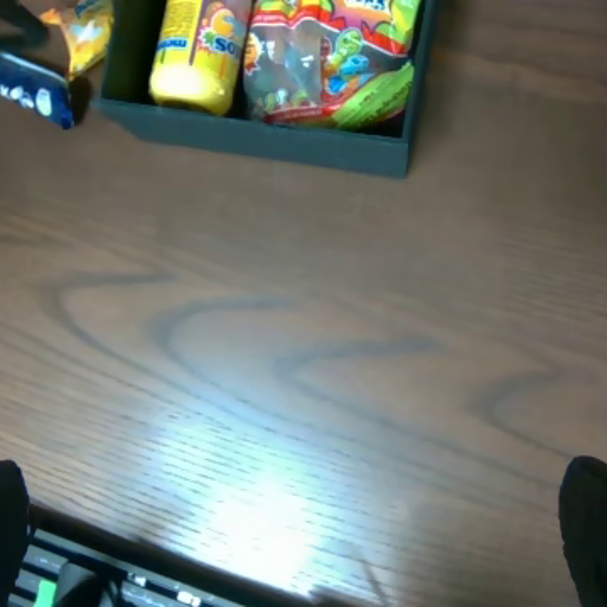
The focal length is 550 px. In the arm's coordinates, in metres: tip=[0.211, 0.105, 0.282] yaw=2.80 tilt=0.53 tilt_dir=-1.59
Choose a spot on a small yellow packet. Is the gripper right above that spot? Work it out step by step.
Small yellow packet: at (85, 31)
Where the gripper would land: (363, 379)
Offset right in the picture: about -0.195 m
Offset up in the picture: about 0.249 m
Picture right, in the arm's axes = (cos(yaw), sin(yaw)) = (cos(2.80), sin(2.80)) = (-0.942, 0.335)
Picture up, in the arm's axes = (-sin(yaw), cos(yaw)) = (-0.335, -0.942)
Move = offset right * picture right + offset up * picture up = -0.195 * (-0.942, 0.335) + 0.249 * (-0.335, -0.942) = (0.100, -0.300) m
Goal = tip + move = (0.211, 0.105) + (0.100, -0.300) = (0.311, -0.195) m
Distance to move = sqrt(0.100^2 + (-0.300)^2) = 0.316 m
Lined up (within 0.02 m)? 0.316 >= 0.02, so no
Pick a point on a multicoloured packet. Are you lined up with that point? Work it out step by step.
Multicoloured packet: at (329, 68)
Where the gripper would land: (363, 379)
Offset right in the picture: about -0.018 m
Offset up in the picture: about 0.206 m
Picture right, in the arm's axes = (cos(yaw), sin(yaw)) = (cos(2.80), sin(2.80)) = (-0.942, 0.335)
Picture up, in the arm's axes = (-sin(yaw), cos(yaw)) = (-0.335, -0.942)
Move = offset right * picture right + offset up * picture up = -0.018 * (-0.942, 0.335) + 0.206 * (-0.335, -0.942) = (-0.052, -0.200) m
Goal = tip + move = (0.211, 0.105) + (-0.052, -0.200) = (0.159, -0.095) m
Distance to move = sqrt((-0.052)^2 + (-0.200)^2) = 0.207 m
Lined up (within 0.02 m)? 0.207 >= 0.02, so no
